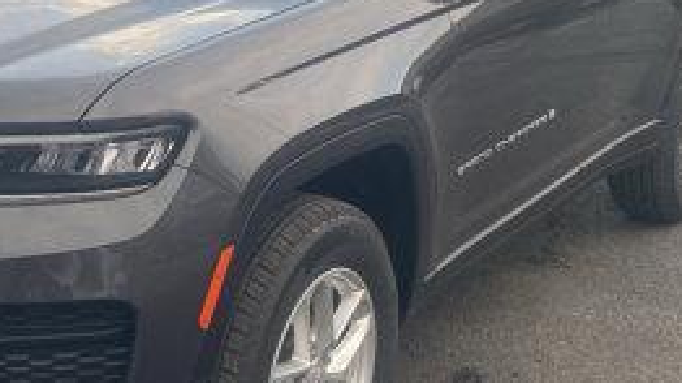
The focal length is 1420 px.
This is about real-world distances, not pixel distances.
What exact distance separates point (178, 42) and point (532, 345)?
213cm

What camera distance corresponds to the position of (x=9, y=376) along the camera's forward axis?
2.63 meters

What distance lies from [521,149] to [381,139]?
992 mm

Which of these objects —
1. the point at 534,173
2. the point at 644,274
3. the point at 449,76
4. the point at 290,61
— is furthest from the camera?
the point at 644,274

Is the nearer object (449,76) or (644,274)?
(449,76)

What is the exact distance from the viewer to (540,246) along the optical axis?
222 inches

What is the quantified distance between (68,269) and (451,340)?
7.31 ft

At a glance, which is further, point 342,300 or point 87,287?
point 342,300

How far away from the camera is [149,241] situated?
8.51ft

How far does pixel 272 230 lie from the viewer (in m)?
2.95

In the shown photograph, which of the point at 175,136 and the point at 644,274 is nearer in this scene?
the point at 175,136

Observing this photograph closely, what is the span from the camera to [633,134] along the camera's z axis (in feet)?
17.0

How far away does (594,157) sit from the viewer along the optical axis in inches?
190

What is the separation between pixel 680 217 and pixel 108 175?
3799mm

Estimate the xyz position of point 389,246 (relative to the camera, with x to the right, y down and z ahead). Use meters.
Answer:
(0.12, 0.14, 3.61)

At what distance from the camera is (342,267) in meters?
3.18

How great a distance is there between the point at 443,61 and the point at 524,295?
1680 mm

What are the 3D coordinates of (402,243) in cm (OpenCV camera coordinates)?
(15, 13, 360)

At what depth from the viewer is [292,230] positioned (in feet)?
9.77

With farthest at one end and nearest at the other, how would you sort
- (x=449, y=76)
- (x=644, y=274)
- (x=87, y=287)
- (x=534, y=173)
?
(x=644, y=274)
(x=534, y=173)
(x=449, y=76)
(x=87, y=287)

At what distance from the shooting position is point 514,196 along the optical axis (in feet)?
13.8

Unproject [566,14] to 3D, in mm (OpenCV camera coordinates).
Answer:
(661, -526, 4327)

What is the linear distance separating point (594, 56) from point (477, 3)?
98 cm
